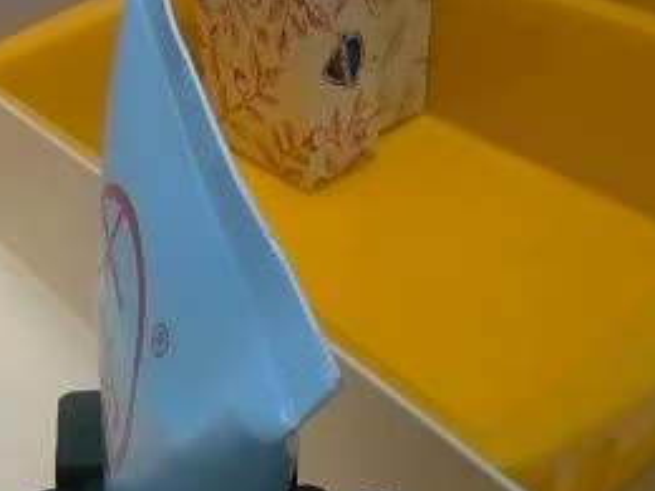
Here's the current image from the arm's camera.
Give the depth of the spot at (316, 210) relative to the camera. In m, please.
0.374m
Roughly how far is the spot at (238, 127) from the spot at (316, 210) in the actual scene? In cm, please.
4.8cm
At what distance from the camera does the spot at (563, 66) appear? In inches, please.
14.1in
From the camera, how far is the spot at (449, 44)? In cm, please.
39.2cm
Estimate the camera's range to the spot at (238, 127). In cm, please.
39.1cm
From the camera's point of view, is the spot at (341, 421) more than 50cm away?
No
